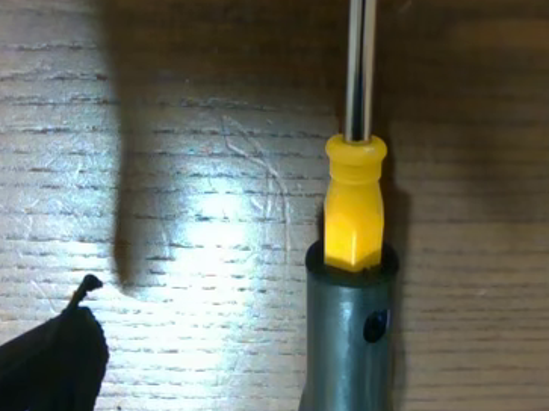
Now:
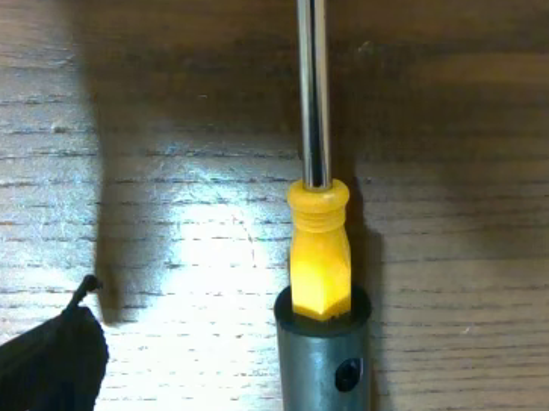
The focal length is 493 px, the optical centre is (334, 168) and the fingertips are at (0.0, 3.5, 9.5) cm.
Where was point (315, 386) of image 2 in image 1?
[343, 335]
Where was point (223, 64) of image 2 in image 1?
[268, 17]
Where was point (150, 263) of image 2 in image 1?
[181, 215]
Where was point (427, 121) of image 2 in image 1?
[460, 83]
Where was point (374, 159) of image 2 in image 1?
[407, 118]
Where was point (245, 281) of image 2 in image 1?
[273, 236]
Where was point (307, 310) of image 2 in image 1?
[340, 262]
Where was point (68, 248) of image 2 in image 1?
[102, 197]
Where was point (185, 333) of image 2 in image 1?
[211, 286]
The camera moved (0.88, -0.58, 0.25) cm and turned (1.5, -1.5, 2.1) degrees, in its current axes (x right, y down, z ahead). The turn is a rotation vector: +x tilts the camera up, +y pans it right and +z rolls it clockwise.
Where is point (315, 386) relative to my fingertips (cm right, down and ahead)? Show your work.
Match in image 1: (343, 335)
Lens distortion: small
Corrected for the turn = (343, 335) rotated by (-1.5, 1.5, -2.1) degrees = (362, 349)
Parallax in x = 362 - 315 = 47 px
Pixels from centre = 362 - 334 = 28 px
Depth = (focal length · move right - pixels from centre · move ahead) / parallax = (493 · 0.88 - 28 · 0.25) / 47 = (433.84 - 7) / 47 = 426.84 / 47 = 9.1 cm
Right of the camera = (x - centre x) · depth / focal length = (315 - 334) · 9.1 / 493 = -0.4 cm
Down from the camera = (y - centre y) · depth / focal length = (386 - 168) · 9.1 / 493 = 4.0 cm
From the fingertips = (right, down, depth) - fingertips = (-0.4, 4.0, 9.1) - (0.0, 3.5, 9.5) = (-0.4, 0.5, -0.4) cm
If I closed now, would that point be between the fingertips? yes
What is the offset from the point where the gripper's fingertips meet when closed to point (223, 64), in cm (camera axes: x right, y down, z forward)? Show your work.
Match in image 1: (268, 17)
Lens distortion: small
Corrected for the turn = (268, 17) rotated by (-1.5, 1.5, -2.1) degrees = (276, 34)
Parallax in x = 276 - 223 = 53 px
Pixels from centre = 276 - 334 = -58 px
Depth = (focal length · move right - pixels from centre · move ahead) / parallax = (493 · 0.88 - (-58) · 0.25) / 53 = (433.84 - (-14.5)) / 53 = 448.34 / 53 = 8.5 cm
Right of the camera = (x - centre x) · depth / focal length = (223 - 334) · 8.5 / 493 = -1.9 cm
Down from the camera = (y - centre y) · depth / focal length = (64 - 168) · 8.5 / 493 = -1.8 cm
From the fingertips = (right, down, depth) - fingertips = (-1.9, -1.8, 8.5) - (0.0, 3.5, 9.5) = (-1.9, -5.3, -1.0) cm
If I closed now, would that point be between the fingertips? no
